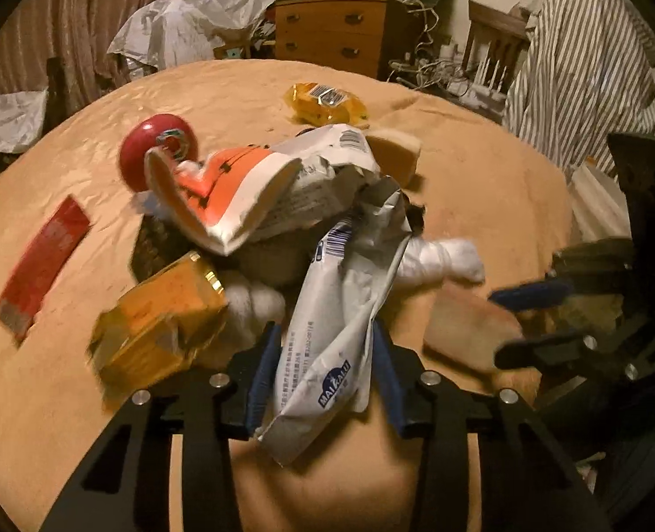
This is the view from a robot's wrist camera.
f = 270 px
Q1. Estimate the camera's range to the point at (369,241). Round it. Reply in plain English.
A1. Maybe 10 cm.

Q2. Could you estimate how far the point at (313,160) is from the camera? Round it. Reply in plain English.
A2. The camera is 9 cm from the point at (313,160).

Q3. How far back is the point at (116,137) relative to the point at (200,280), as seen by the camera? Round it. Reply in plain English.
A3. I'd say 24 cm.

